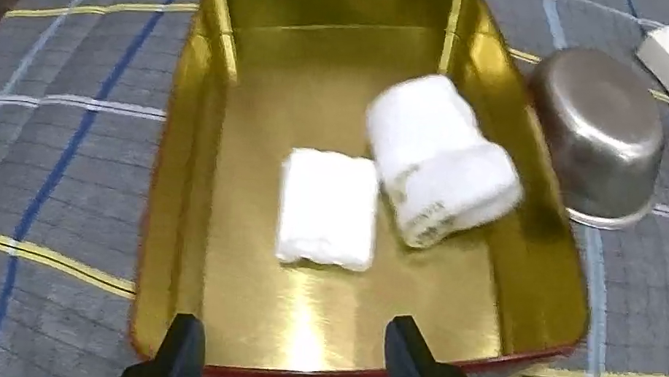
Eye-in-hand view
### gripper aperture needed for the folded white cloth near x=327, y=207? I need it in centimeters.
Approximately 4.6 centimeters

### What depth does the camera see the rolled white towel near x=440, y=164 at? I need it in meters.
Approximately 0.195 meters

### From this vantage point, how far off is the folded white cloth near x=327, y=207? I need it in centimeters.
Approximately 20.9 centimeters

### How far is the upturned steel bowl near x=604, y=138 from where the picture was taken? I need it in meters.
Approximately 0.195 meters

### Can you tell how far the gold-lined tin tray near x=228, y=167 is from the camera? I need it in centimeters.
Approximately 24.5 centimeters

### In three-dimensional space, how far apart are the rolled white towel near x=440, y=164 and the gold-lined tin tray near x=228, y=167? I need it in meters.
Approximately 0.113 meters

